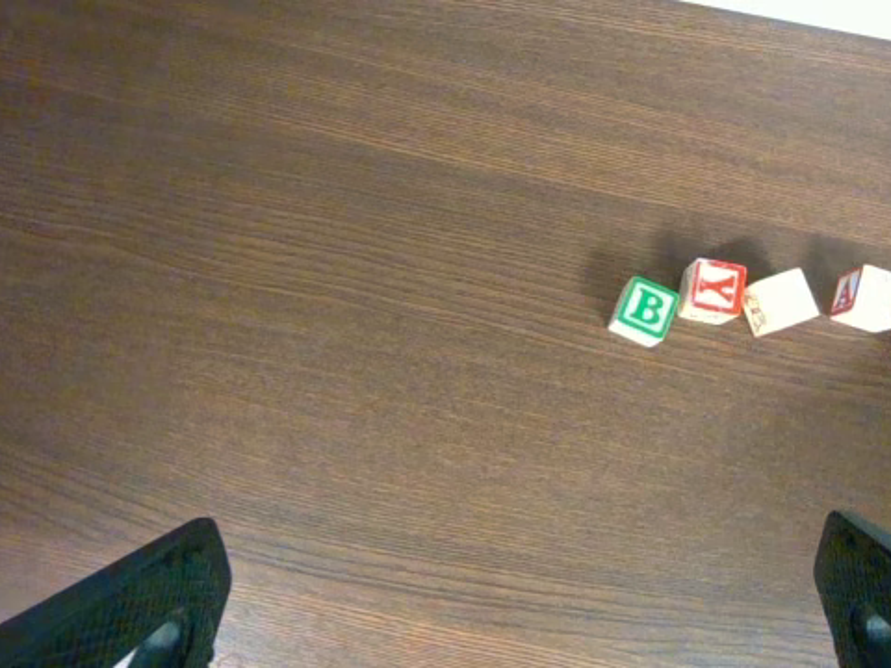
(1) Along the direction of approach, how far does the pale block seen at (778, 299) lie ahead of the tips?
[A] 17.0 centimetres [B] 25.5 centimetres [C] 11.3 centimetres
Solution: [B] 25.5 centimetres
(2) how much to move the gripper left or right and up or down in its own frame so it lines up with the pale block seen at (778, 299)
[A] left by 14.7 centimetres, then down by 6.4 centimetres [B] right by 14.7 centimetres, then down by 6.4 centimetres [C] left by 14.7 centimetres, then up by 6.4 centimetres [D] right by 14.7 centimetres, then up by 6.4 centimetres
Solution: [B] right by 14.7 centimetres, then down by 6.4 centimetres
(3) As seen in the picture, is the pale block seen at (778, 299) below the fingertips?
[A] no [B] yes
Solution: [A] no
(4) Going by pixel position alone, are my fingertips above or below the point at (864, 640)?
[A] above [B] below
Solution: [A] above
